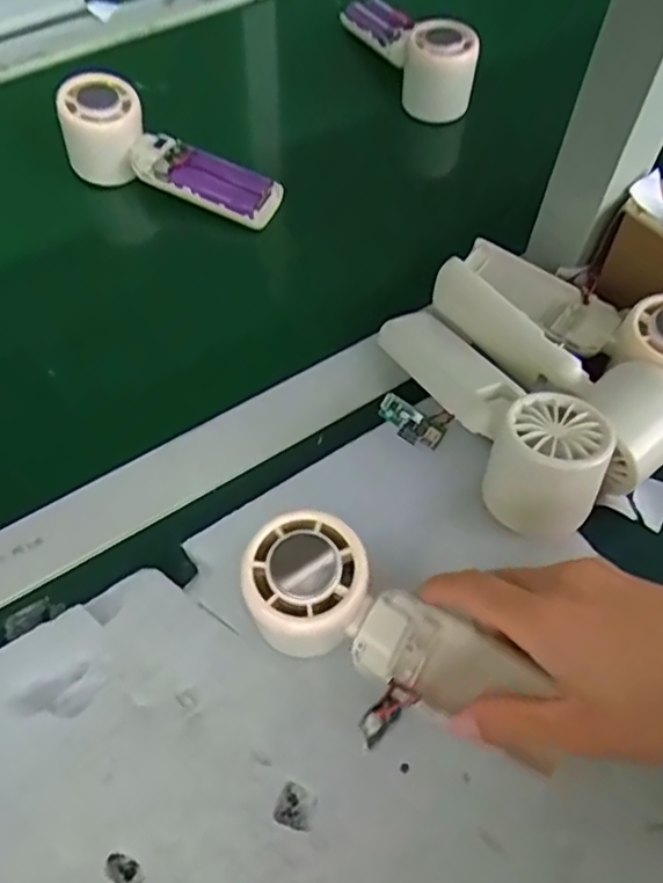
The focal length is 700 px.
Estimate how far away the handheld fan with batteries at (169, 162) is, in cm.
49.8
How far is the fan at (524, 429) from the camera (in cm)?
38.6
